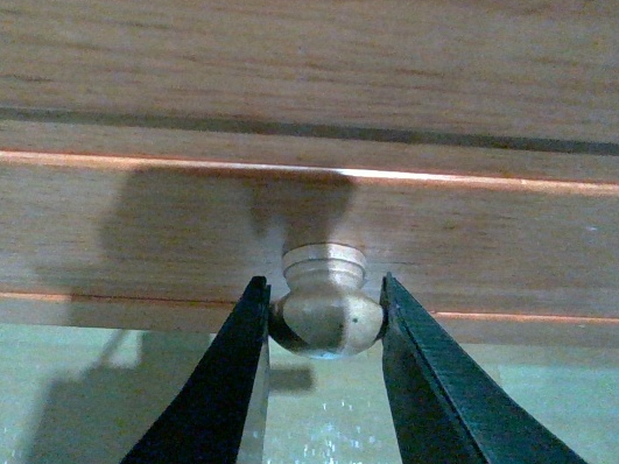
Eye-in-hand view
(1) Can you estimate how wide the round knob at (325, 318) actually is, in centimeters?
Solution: The round knob at (325, 318): about 1.9 centimeters.
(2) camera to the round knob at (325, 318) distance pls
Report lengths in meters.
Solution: I'd estimate 0.086 meters.
